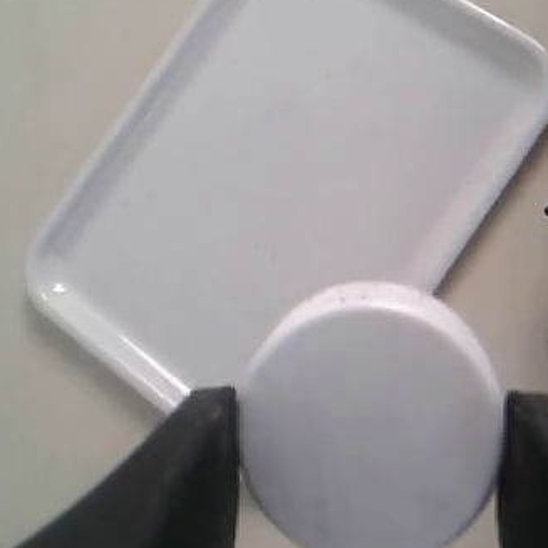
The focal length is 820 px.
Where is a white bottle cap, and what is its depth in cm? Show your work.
Pixel: (372, 424)
Opposite edges: (264, 344), (481, 507)
Size in the image = √((481 − 264)² + (507 − 344)²) = 271 px
Physical size ≈ 3.6 cm
Depth = focal length × physical size / size in the image = 820 × 3.6 / 271 = 10.9 cm
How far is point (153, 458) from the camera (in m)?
0.094
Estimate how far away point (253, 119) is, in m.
0.432
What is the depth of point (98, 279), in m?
0.434
